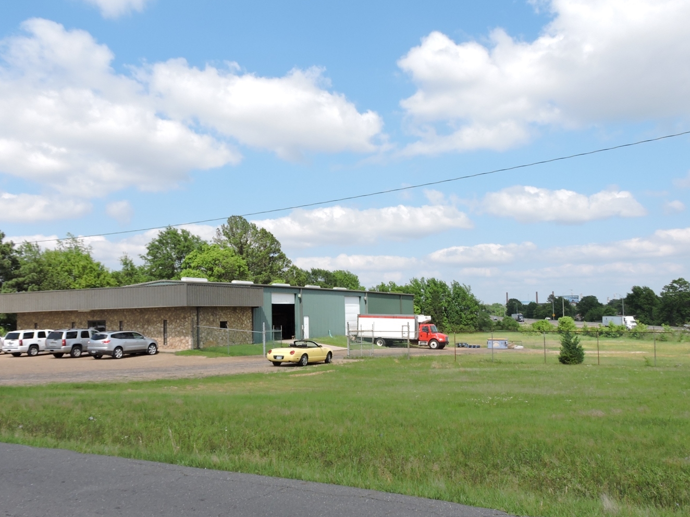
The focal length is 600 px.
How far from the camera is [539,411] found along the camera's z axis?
15022mm

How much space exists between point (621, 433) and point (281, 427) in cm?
695

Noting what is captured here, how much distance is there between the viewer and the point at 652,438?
11.4m

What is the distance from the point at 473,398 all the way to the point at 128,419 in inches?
382

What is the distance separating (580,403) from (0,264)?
6847cm

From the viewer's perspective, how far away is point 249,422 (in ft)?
43.1

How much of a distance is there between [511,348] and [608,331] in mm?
21008

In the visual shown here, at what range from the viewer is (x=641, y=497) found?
7.86 meters

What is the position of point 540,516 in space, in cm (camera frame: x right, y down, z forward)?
(206, 272, 612)

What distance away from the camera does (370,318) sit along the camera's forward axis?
53.5 metres

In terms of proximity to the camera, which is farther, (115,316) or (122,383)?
(115,316)

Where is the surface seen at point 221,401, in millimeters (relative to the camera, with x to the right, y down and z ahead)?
(-3634, 4204, 17425)

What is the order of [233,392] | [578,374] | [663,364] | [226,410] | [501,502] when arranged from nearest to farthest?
1. [501,502]
2. [226,410]
3. [233,392]
4. [578,374]
5. [663,364]

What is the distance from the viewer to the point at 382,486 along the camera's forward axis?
24.4ft

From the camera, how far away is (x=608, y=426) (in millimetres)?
12691

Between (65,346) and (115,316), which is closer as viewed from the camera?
(65,346)

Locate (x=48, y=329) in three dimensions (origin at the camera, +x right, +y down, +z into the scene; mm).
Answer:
(-25726, 6183, 51956)

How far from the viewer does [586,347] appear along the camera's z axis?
57175 millimetres

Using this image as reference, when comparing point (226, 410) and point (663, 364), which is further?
point (663, 364)

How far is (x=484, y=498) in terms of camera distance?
690 centimetres

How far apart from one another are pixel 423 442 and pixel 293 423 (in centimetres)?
332

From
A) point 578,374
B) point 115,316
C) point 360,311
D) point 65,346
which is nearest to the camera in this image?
point 578,374

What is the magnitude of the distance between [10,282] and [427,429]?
67830mm
